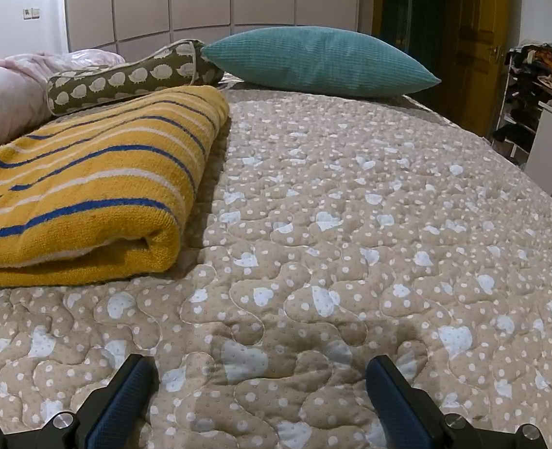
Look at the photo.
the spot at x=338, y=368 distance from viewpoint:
113 mm
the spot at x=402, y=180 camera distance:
253 mm
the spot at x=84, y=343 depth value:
111 mm
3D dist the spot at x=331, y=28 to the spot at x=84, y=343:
727 mm
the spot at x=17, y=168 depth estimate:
171 mm
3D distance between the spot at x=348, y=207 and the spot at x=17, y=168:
260 mm
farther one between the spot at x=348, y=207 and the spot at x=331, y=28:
The spot at x=331, y=28
